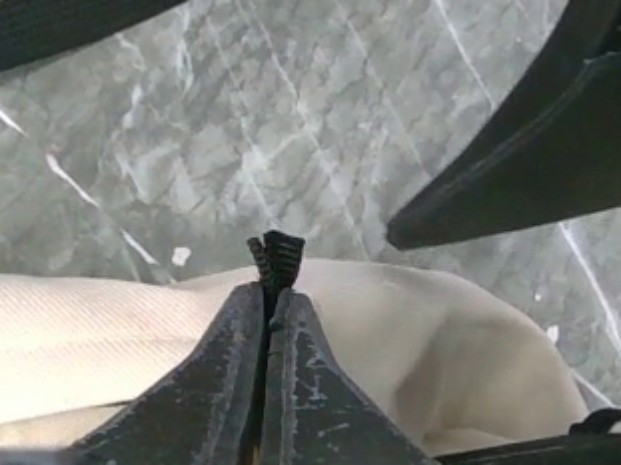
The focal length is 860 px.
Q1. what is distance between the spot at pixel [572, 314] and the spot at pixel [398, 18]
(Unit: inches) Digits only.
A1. 5.4

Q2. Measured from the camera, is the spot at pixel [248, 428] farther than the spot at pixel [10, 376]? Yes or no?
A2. No

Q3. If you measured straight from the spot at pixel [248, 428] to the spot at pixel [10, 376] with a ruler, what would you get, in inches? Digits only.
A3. 5.9

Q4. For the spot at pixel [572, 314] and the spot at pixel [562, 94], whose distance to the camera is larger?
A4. spot at pixel [572, 314]

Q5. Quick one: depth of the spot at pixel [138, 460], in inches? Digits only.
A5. 3.0

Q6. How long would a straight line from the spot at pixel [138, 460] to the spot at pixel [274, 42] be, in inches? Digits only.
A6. 11.2

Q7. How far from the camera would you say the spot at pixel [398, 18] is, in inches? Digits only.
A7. 13.9

